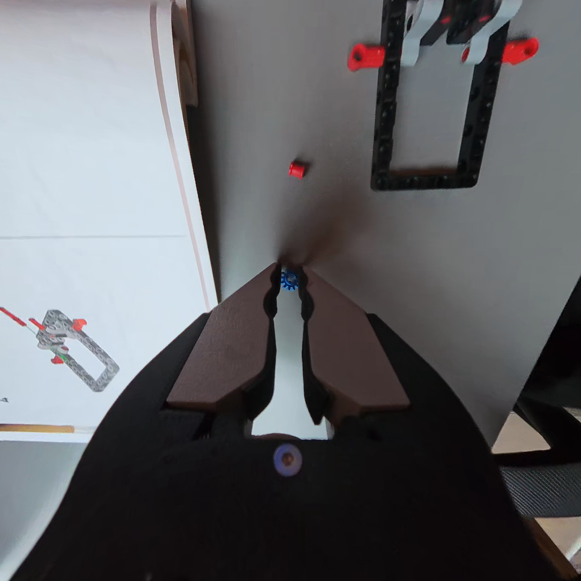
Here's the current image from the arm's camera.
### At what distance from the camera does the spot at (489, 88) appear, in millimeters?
119

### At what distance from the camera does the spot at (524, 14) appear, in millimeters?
115

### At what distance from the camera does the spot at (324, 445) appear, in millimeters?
52

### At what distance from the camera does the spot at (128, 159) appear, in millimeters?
106

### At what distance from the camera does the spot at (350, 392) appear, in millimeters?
67

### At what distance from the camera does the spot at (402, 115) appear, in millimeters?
128

